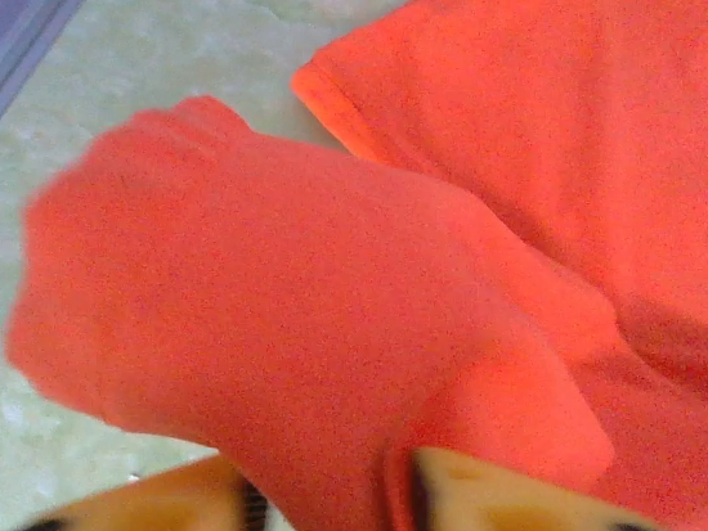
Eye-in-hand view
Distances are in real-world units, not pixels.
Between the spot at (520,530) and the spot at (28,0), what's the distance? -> 46.9 cm
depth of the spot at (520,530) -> 6.9 cm
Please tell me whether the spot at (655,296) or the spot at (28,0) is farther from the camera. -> the spot at (28,0)
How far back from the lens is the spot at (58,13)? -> 34.7 cm
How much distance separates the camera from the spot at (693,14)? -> 34.5 cm
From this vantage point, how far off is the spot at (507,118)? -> 31.6 cm
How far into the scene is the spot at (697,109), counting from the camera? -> 32.6 cm
